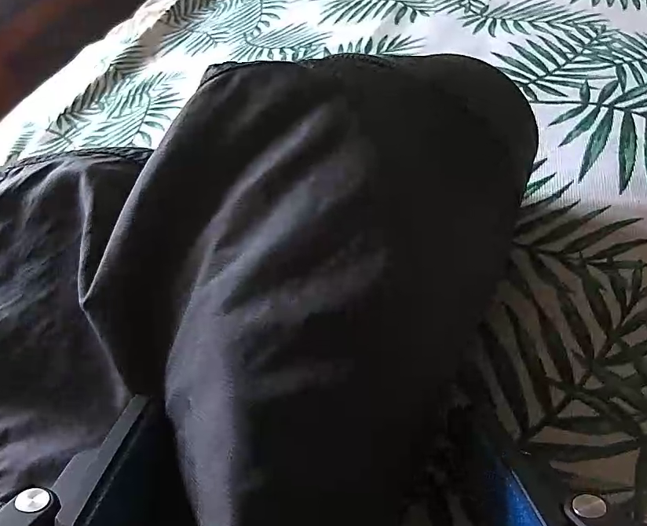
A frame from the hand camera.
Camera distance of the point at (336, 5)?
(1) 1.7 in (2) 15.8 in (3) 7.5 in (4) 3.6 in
(2) 15.8 in
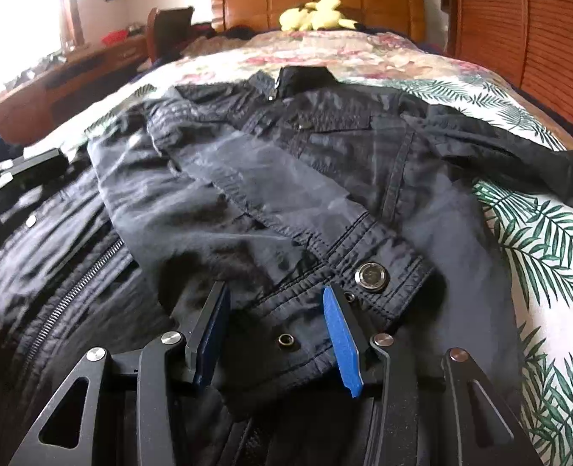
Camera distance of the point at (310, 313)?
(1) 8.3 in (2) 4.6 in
(2) 4.6 in
